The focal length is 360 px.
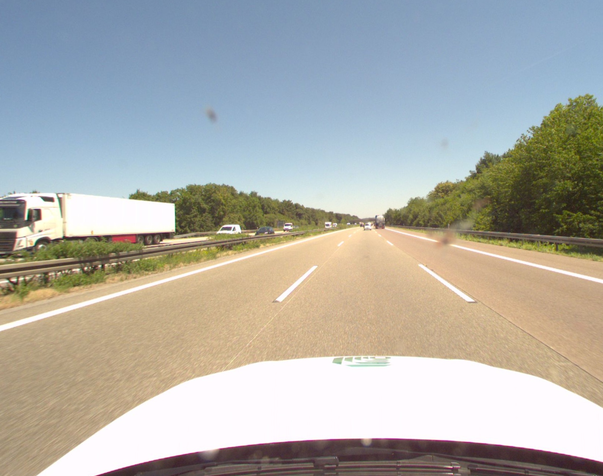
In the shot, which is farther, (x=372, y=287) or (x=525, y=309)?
(x=372, y=287)

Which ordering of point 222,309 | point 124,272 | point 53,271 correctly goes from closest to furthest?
point 222,309 < point 53,271 < point 124,272

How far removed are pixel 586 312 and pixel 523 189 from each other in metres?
28.6

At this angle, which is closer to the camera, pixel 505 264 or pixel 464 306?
pixel 464 306

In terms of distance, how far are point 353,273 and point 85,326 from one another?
679 cm

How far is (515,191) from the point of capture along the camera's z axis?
1116 inches

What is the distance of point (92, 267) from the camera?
12.3 metres

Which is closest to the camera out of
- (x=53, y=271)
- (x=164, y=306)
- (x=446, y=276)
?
(x=164, y=306)

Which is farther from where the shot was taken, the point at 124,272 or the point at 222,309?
the point at 124,272

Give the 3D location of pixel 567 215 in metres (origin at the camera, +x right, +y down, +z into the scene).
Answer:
(17.73, -1.42, 21.46)

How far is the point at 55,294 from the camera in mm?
9414

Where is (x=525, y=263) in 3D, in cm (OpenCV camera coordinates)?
(793, 90, 1169)

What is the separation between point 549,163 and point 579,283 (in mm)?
24048

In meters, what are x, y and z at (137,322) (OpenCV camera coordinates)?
(-2.51, 1.31, 6.25)

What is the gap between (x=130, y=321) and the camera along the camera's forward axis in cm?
634

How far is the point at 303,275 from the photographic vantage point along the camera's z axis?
10610 millimetres

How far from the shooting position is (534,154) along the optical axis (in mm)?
27586

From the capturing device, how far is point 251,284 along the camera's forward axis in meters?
9.52

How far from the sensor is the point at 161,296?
27.7ft

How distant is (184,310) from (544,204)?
27.0 meters

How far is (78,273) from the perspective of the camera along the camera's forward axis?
1131cm

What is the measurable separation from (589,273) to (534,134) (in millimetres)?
29695

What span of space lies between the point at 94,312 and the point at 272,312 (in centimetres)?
324
